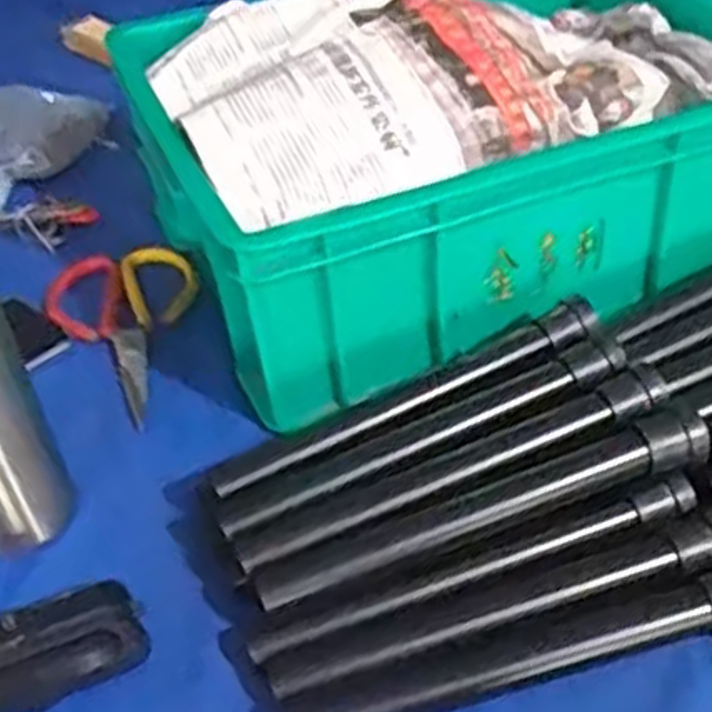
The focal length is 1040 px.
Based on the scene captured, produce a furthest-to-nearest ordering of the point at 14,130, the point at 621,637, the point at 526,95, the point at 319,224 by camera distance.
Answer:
the point at 14,130
the point at 526,95
the point at 319,224
the point at 621,637

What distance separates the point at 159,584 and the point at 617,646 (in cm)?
23.9

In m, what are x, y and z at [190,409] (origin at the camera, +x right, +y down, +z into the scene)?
(-0.103, 0.035, 0.668)

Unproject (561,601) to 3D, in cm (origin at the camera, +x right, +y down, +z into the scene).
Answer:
(10.3, 12.3, 50.7)

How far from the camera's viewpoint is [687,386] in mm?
583

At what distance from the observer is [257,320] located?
575 mm

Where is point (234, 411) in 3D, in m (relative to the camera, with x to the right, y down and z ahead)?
(-0.077, 0.036, 0.670)

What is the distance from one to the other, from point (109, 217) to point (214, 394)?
21.8cm

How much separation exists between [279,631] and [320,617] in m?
0.021

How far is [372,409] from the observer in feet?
1.923

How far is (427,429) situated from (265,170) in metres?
0.173

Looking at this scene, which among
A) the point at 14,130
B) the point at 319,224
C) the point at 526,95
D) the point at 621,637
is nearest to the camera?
the point at 621,637

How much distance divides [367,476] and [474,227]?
0.517 ft

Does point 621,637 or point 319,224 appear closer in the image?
point 621,637

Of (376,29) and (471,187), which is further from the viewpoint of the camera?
(376,29)

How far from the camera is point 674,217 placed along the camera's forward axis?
0.658 m

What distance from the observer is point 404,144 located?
622mm

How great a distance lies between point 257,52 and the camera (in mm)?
725

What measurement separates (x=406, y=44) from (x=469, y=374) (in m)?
0.221

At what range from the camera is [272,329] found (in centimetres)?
58.6

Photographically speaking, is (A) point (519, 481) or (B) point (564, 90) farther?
(B) point (564, 90)

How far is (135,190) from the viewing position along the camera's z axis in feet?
2.698

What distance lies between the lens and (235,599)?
535 mm
